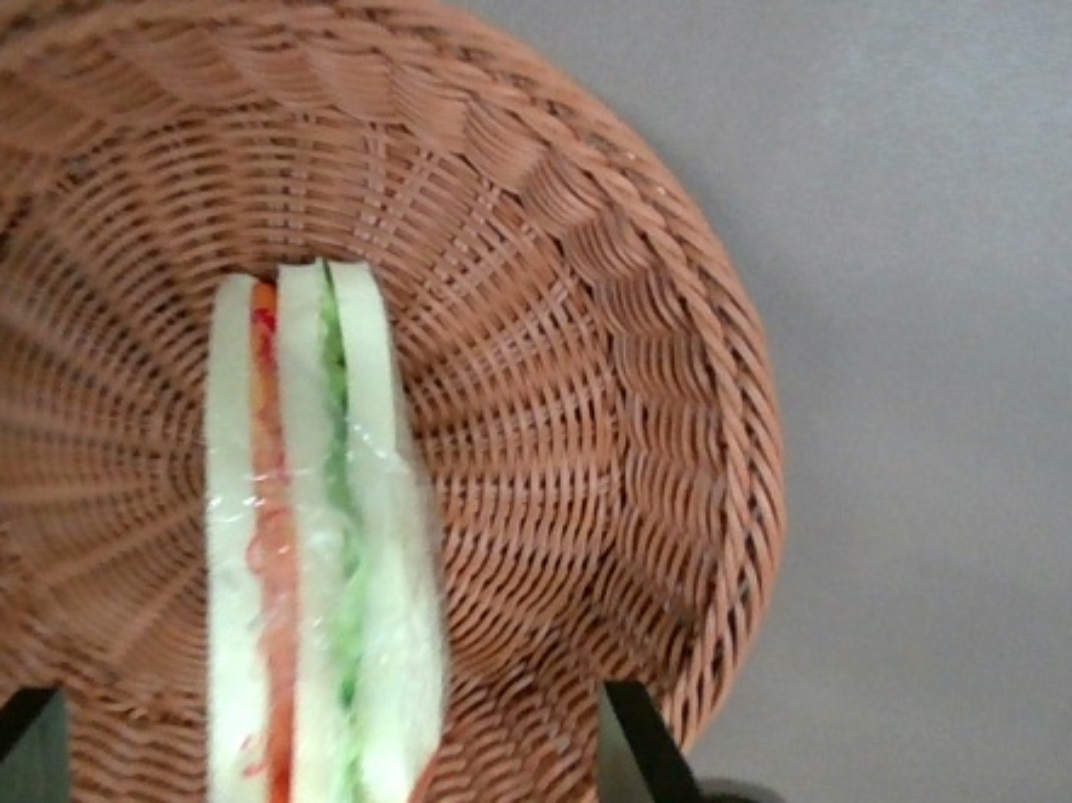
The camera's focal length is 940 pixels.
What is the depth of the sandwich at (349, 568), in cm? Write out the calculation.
True size ≈ 5.9 cm
Edge pixels: (207, 570), (435, 568)
Size in the image = √((435 - 207)² + (570 - 568)²) = 228 px
Depth = focal length · true size / size in the image = 940 · 5.9 / 228 = 24.3 cm
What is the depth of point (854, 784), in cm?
34.8
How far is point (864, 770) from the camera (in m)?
0.346
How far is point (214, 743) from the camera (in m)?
0.208
